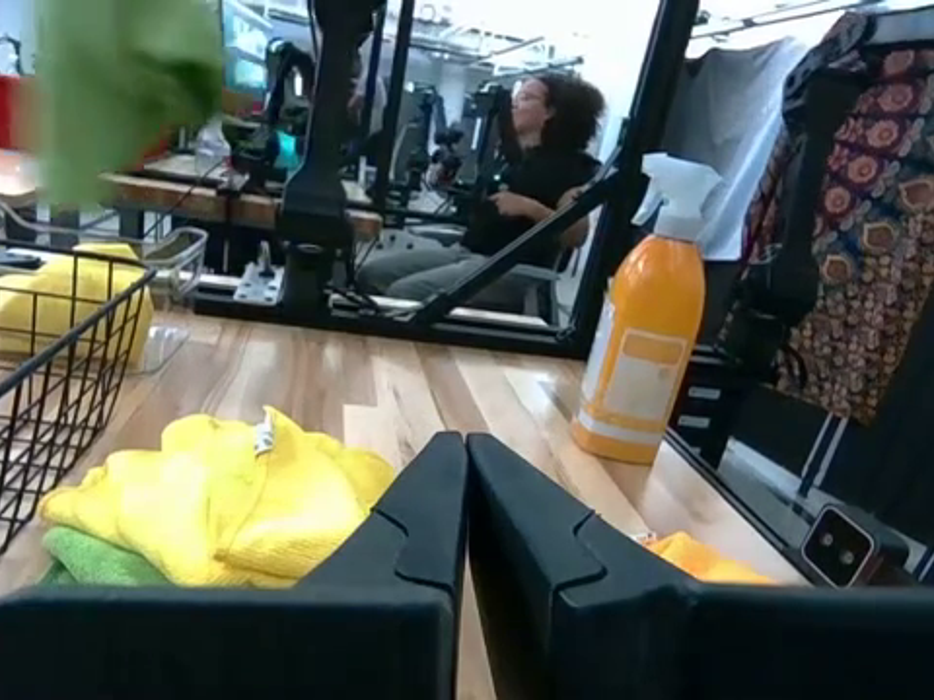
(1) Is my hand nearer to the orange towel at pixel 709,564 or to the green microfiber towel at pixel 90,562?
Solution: green microfiber towel
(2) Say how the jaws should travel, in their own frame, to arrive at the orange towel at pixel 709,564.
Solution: right 0.162 m / down 0.185 m / forward 0.206 m
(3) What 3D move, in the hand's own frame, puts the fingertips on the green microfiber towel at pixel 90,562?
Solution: left 0.161 m / down 0.136 m / forward 0.144 m
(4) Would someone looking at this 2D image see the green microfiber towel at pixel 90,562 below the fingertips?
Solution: yes
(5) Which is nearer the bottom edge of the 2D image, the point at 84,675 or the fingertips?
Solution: the point at 84,675
